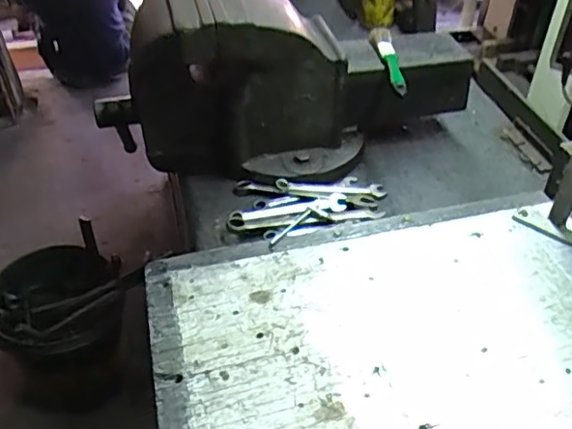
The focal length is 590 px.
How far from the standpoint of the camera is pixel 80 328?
1.36m

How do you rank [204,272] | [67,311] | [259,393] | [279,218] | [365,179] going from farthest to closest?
1. [67,311]
2. [365,179]
3. [279,218]
4. [204,272]
5. [259,393]

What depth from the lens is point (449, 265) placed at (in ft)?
2.52

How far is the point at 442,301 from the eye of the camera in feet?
2.38

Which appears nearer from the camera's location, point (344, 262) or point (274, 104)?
point (344, 262)

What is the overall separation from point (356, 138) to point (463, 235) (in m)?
0.28

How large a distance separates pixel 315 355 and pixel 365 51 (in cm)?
51.9

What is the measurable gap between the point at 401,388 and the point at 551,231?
34.9 centimetres

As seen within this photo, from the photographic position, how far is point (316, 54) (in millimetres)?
861

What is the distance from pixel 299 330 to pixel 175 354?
143 millimetres

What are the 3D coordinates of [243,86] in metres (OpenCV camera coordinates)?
(-0.063, -0.187, 0.861)

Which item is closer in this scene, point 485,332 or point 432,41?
point 485,332

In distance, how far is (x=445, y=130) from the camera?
3.598ft

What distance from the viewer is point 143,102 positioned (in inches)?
34.37

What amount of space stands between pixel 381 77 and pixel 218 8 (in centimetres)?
29.2

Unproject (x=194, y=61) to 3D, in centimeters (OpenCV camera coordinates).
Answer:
(-12.6, -21.2, 81.7)

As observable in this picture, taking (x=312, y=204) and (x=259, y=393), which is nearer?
(x=259, y=393)

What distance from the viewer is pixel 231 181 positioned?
0.93 m

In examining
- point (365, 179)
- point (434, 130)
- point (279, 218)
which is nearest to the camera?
point (279, 218)

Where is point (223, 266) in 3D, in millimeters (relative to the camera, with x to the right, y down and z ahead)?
(-81, 67, 769)

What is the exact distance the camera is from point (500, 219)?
0.84 m

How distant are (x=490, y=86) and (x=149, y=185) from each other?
153.1cm

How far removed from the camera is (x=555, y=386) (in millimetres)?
628
